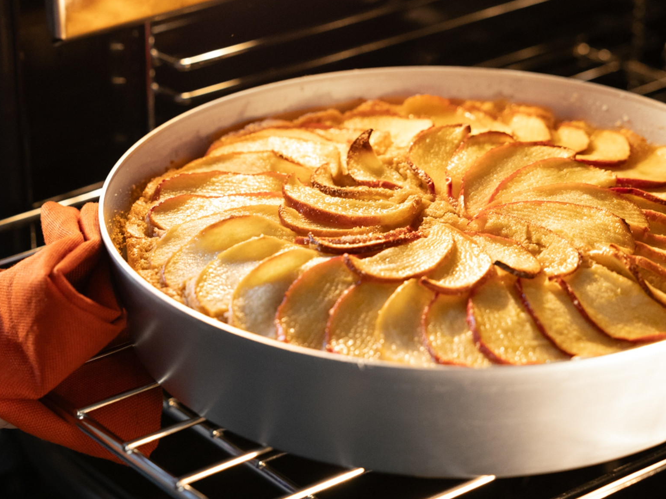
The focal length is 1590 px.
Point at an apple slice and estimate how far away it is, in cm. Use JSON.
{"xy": [571, 222], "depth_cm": 72.0}
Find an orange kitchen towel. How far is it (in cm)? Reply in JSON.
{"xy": [12, 345], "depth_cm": 68.4}
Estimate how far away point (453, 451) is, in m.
0.626
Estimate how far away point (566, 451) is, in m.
0.633
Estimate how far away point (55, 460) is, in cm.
85.2
